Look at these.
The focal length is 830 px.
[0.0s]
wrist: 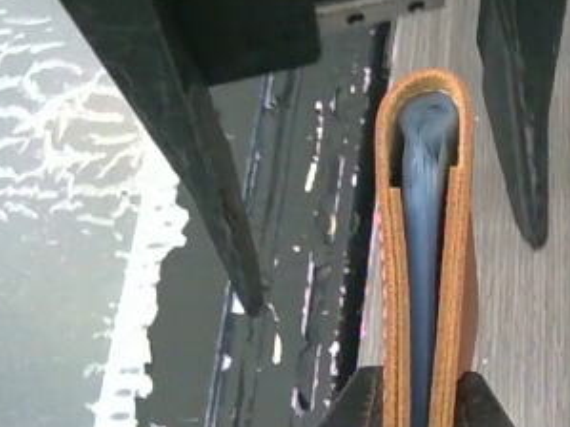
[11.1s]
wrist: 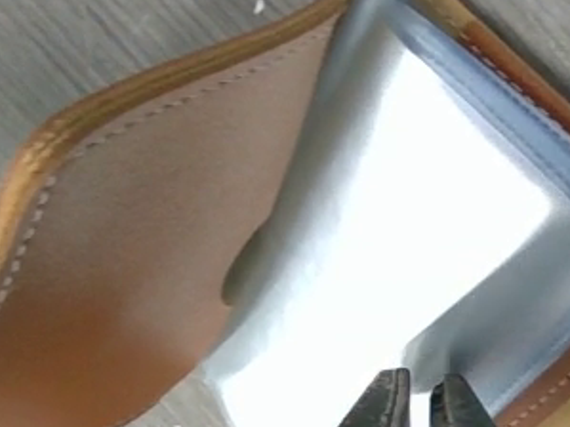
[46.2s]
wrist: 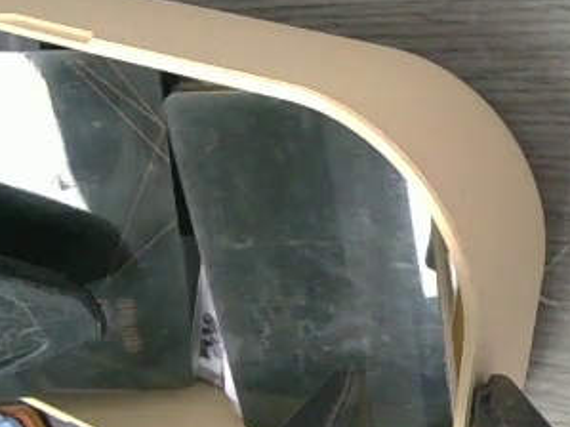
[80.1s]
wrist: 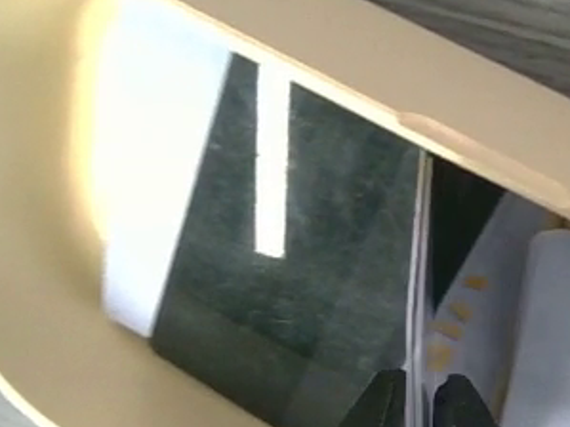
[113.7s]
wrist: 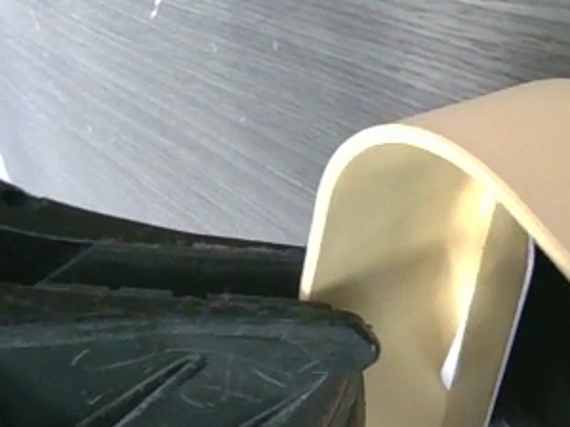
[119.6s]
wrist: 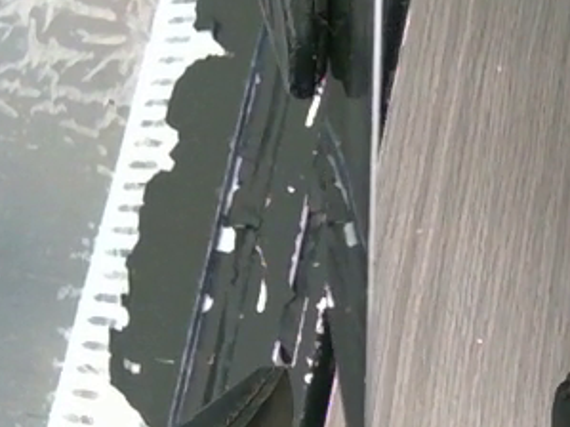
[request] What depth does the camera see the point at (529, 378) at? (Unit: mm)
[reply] about 290 mm
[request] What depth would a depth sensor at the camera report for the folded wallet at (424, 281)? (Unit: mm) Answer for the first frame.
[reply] about 124 mm
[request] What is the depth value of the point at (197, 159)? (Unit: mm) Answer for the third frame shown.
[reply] about 170 mm
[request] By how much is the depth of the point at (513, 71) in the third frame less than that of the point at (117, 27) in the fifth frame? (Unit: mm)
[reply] 202 mm
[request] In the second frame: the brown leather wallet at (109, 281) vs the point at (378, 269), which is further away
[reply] the point at (378, 269)
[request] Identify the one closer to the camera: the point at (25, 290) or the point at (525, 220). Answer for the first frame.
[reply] the point at (525, 220)
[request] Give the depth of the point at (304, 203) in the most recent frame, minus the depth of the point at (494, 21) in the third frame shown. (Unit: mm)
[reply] 208 mm
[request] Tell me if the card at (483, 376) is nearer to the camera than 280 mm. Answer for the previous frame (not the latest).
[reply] yep
